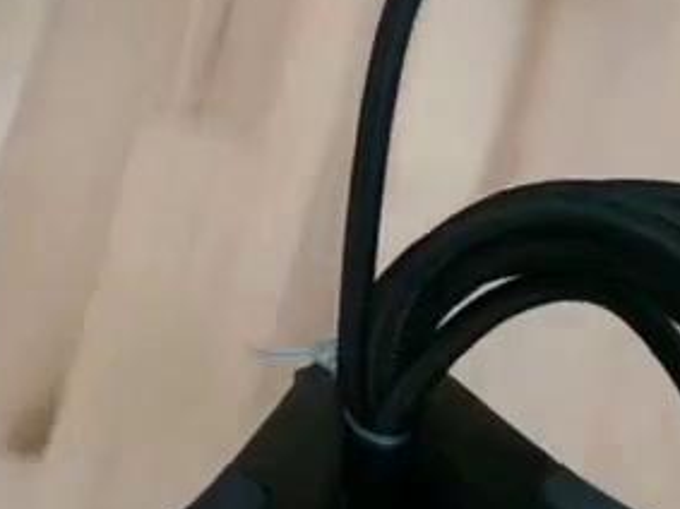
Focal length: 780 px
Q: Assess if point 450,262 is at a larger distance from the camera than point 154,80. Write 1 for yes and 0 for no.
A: 0
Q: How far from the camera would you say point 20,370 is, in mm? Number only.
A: 278
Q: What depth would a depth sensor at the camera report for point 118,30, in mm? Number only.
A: 300
